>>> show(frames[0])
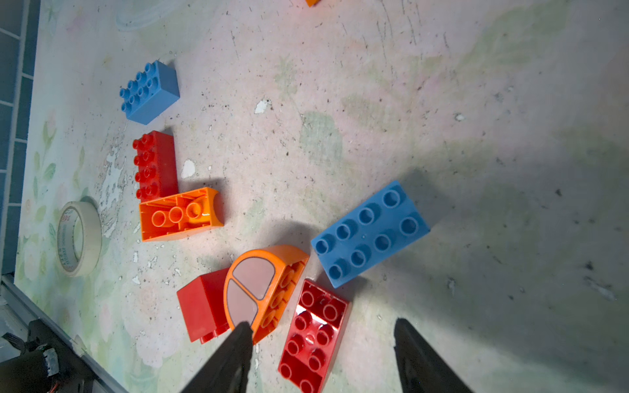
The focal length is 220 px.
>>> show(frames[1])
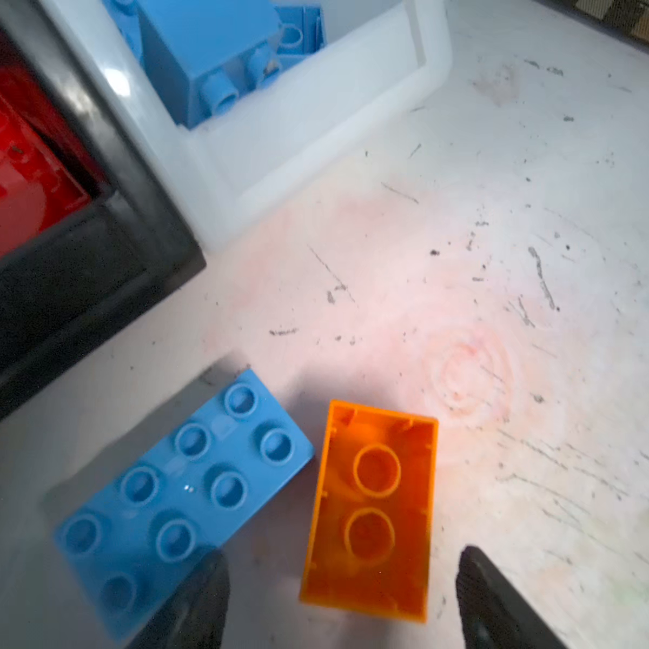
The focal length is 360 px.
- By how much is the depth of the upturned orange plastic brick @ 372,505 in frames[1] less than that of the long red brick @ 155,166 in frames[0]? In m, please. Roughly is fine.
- 0.12 metres.
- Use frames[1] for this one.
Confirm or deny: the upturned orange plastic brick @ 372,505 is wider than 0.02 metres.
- Yes.
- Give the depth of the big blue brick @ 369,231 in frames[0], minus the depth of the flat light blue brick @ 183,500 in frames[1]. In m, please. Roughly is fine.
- 0.03 metres.
